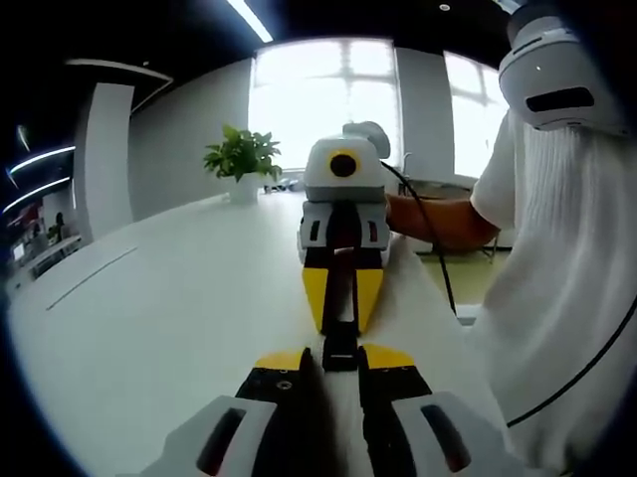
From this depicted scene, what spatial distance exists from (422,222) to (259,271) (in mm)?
234

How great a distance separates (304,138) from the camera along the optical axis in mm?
2138

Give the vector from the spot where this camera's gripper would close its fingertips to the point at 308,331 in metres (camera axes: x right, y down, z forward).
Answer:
(-0.013, 0.009, 0.025)

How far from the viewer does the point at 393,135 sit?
204.1 centimetres

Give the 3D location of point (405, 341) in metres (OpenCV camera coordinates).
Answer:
(0.055, 0.064, 0.133)

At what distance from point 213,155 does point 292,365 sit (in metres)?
1.033

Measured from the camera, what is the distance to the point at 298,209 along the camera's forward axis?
629mm

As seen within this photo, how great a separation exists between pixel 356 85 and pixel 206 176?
6.948ft

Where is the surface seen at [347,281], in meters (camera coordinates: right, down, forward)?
(0.019, 0.030, 0.207)

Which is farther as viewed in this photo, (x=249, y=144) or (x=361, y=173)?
(x=249, y=144)

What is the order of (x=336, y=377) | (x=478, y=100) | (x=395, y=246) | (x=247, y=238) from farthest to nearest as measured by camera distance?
(x=478, y=100), (x=247, y=238), (x=395, y=246), (x=336, y=377)

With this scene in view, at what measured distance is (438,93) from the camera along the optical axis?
1.711 m

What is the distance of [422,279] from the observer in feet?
0.697

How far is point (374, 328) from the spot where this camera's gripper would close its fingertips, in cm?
4.5

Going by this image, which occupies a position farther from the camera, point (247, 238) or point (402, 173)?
point (402, 173)

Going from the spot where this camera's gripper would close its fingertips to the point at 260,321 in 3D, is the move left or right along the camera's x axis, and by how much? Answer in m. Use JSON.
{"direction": "left", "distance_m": 0.052}

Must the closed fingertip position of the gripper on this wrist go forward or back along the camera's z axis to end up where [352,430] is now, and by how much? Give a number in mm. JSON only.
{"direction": "back", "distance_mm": 49}

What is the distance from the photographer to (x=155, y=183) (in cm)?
224.3

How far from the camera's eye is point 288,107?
2.002 m

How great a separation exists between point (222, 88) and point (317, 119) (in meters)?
1.332

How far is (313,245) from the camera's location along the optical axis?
0.182m

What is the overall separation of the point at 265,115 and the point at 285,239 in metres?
2.408

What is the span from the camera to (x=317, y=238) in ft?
0.614

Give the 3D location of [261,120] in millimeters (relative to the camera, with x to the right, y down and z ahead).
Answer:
(-796, -1548, 2066)

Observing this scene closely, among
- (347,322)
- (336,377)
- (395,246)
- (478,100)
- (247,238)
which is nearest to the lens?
(336,377)

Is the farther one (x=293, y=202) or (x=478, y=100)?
(x=478, y=100)

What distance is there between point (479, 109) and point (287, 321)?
314.4 centimetres
